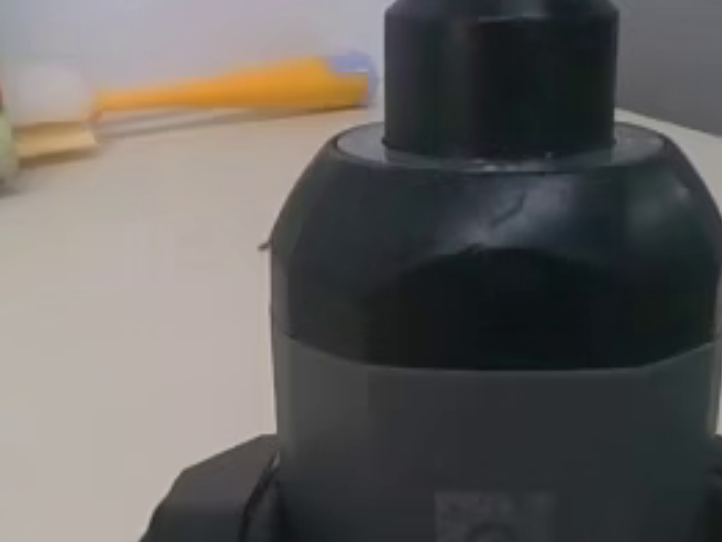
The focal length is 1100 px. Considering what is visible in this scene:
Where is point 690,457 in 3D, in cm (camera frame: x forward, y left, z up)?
(7.4, -2.3, -1.3)

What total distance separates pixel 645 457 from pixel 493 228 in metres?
0.02

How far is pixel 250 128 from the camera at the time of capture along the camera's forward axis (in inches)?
25.92

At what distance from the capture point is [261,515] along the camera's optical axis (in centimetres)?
7.9

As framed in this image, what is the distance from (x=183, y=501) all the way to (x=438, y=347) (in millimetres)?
24

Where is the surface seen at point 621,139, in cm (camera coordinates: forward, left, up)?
(7.9, -1.9, 0.9)

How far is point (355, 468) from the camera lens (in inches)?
2.88

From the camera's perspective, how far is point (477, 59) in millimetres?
72

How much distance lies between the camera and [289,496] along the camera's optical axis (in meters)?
0.08

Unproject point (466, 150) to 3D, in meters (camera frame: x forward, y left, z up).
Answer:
(0.074, -0.007, 0.008)

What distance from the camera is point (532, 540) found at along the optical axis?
0.07 meters

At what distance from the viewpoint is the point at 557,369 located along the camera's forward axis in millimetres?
68

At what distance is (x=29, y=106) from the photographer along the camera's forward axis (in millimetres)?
574

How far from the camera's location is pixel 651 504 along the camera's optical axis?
7.2 cm

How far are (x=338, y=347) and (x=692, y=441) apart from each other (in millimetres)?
25

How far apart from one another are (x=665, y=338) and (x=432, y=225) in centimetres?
1.7

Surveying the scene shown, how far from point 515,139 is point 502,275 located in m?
0.01

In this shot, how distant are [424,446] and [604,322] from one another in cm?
1.4
